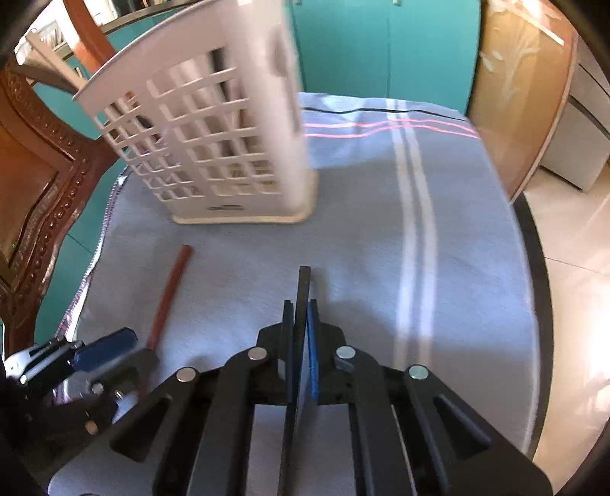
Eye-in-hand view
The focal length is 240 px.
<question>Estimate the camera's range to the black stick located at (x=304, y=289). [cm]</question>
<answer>about 13.3 centimeters</answer>
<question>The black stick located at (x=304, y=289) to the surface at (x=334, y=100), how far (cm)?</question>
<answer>about 21.0 centimeters</answer>
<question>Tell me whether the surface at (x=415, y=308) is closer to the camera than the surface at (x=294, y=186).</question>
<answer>yep</answer>
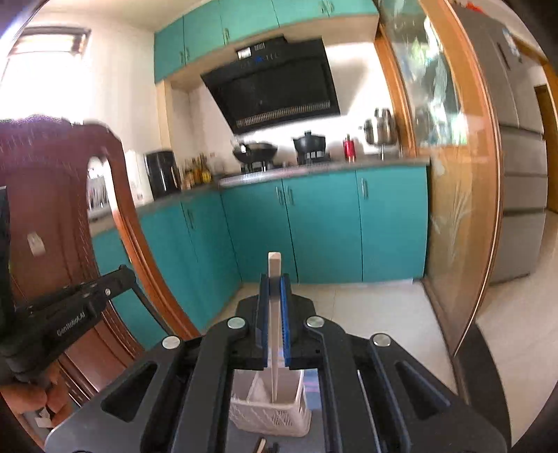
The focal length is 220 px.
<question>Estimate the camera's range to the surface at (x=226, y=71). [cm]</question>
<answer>about 117.4 centimeters</answer>
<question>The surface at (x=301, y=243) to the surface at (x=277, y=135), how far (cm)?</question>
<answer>about 87.5 centimeters</answer>
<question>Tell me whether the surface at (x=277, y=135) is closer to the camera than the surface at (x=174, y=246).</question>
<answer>nope</answer>
